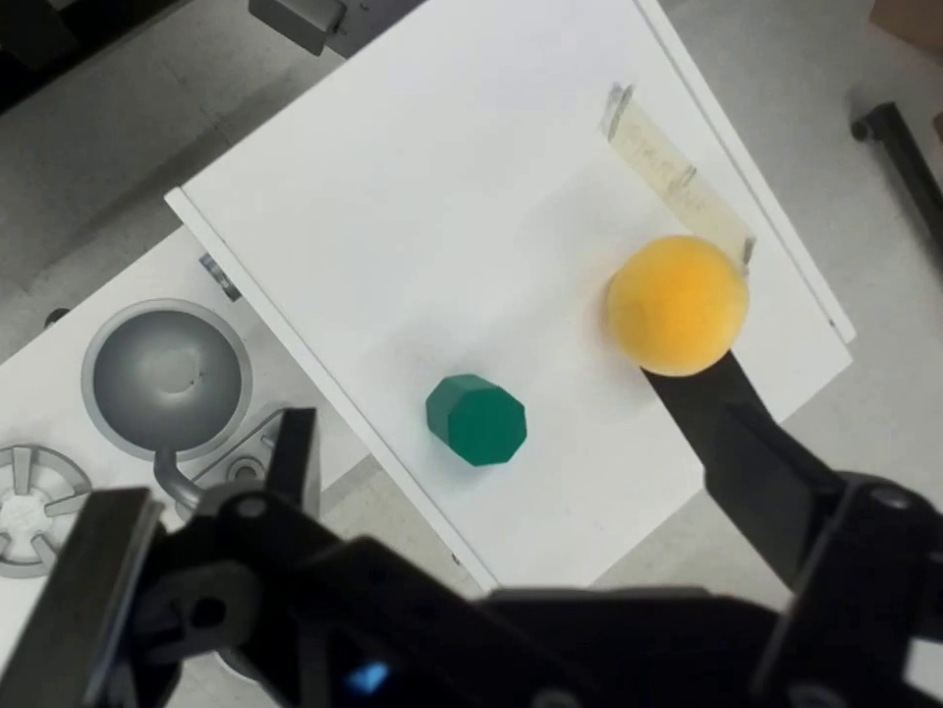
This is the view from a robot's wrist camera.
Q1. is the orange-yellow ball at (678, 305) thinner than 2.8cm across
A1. no

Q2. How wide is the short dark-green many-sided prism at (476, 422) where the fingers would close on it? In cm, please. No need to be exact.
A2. 5

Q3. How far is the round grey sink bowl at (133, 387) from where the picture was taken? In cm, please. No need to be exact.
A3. 72

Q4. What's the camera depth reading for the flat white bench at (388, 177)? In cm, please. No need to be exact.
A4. 35

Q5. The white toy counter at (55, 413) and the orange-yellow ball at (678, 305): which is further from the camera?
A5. white toy counter

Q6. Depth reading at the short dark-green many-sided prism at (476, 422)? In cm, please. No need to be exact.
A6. 33

